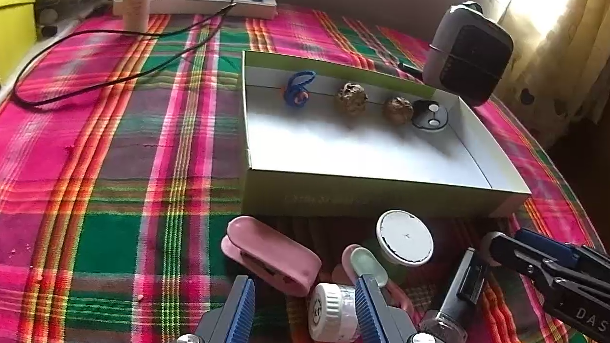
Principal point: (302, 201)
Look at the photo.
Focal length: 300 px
**Question:** In millimeters, what is the displacement from the camera's optical center to the small white bottle? Use the axes x right, y down, z forward.
**Answer:** (12, 44, 120)

**Question:** What would the coordinates of the black tube be in the camera's reference frame (x right, y down, z forward), in millimeters?
**Answer:** (89, 47, 147)

**Question:** In the camera's frame, with x right, y down, z forward, what is the (x, y, z) position of the white-lidded jar in millimeters?
**Answer:** (52, 17, 148)

**Question:** camera frame is x right, y down, z forward. where is the grey fan heater, in millimeters?
**Answer:** (213, -200, 311)

